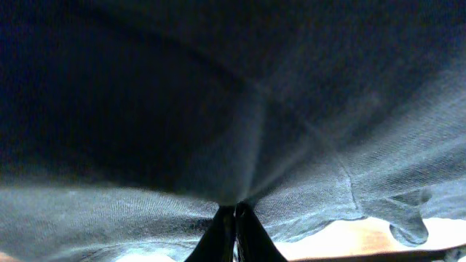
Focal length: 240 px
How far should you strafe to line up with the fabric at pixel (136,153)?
Estimate: 3.0 centimeters left.

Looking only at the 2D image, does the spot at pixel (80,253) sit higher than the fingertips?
No.

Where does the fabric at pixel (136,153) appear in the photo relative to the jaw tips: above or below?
The fabric at pixel (136,153) appears above the jaw tips in the photo.

